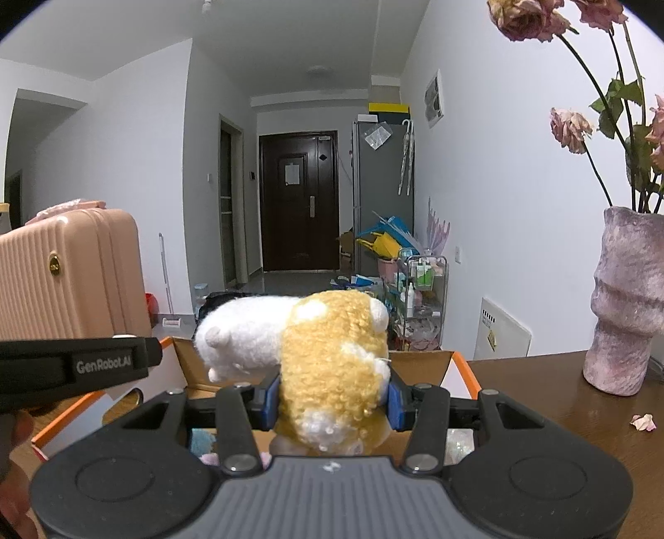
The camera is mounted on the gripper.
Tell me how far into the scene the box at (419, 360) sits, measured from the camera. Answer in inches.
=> 11.8 in.
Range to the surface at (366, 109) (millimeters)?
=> 3894 mm.
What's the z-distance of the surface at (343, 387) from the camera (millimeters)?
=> 111 mm.
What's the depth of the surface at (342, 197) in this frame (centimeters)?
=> 436.7 cm.
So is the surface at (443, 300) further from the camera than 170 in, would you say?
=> No.
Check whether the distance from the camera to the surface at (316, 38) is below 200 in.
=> Yes.
